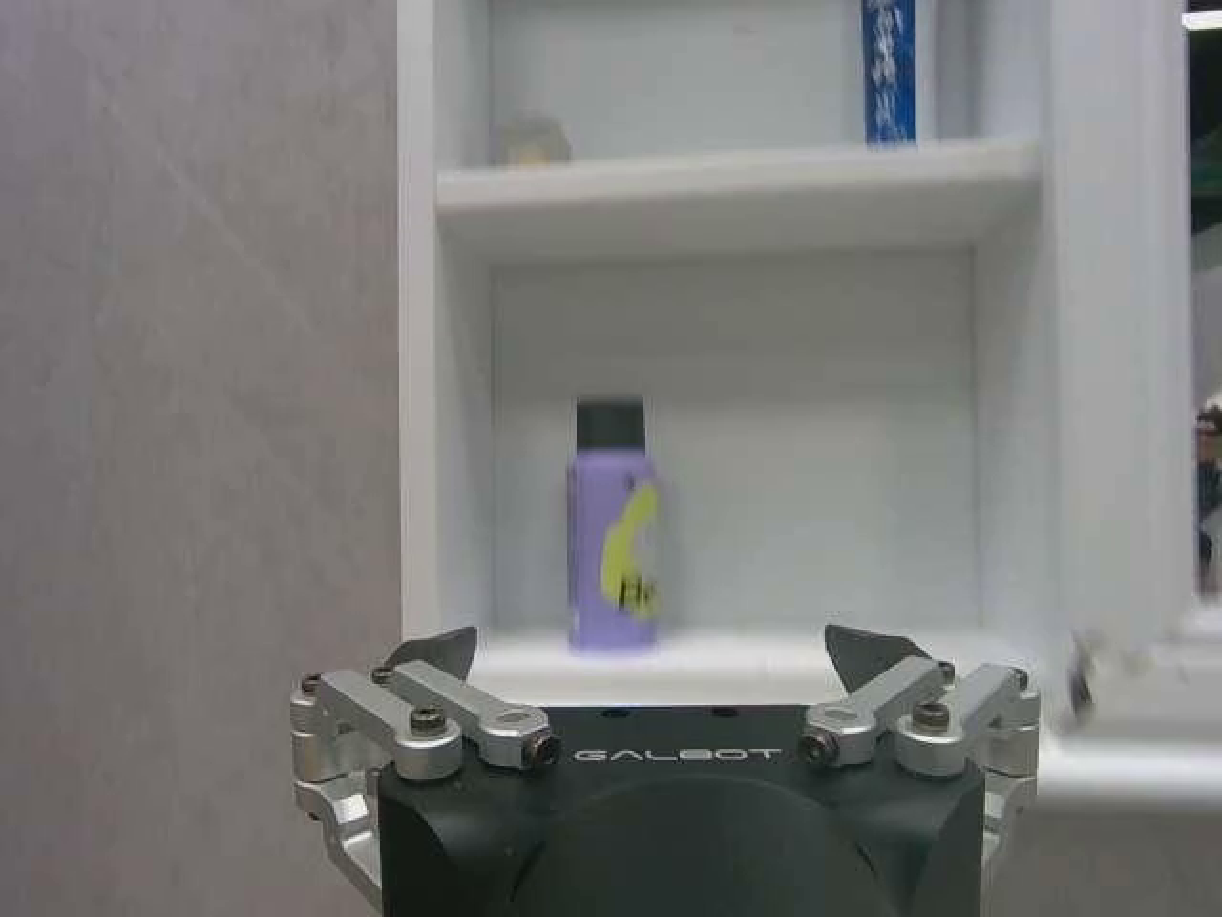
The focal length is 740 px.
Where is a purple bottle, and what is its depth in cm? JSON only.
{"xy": [613, 482], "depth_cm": 32.2}
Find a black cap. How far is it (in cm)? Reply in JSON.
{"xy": [608, 421], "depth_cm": 32.4}
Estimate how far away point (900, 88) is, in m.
0.35
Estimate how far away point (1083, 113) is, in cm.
27.1
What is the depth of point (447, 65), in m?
0.33
